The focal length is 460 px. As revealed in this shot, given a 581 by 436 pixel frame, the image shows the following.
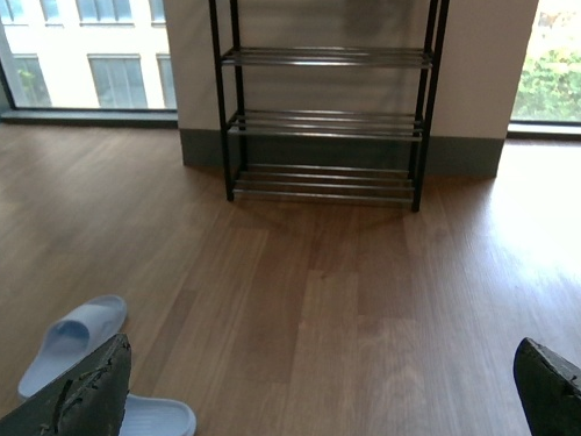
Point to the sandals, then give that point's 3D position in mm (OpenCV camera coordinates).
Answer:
[71, 341], at (-375, 211, 773)

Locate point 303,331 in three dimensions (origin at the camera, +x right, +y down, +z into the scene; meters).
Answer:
(0.024, 0.204, 0.819)

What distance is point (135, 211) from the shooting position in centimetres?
119.2

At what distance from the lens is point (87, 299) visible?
894 mm

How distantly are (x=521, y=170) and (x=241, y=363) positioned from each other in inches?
43.16

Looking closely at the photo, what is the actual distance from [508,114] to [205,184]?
848 mm

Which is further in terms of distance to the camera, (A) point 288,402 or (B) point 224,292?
(B) point 224,292

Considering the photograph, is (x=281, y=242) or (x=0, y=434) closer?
(x=0, y=434)

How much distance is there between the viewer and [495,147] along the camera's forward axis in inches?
51.58

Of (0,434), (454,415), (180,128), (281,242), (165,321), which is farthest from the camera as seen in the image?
(180,128)

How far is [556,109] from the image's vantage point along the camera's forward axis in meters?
1.620

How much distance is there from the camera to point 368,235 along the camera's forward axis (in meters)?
1.103

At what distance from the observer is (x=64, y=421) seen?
7.0 cm

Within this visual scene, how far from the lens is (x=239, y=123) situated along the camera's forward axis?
1.301 metres

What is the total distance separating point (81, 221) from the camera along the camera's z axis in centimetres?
115.0

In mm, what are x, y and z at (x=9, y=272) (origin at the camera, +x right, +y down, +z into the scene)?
(-598, 116, 966)

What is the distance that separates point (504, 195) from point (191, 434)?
3.420 ft

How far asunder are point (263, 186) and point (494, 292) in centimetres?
66.3
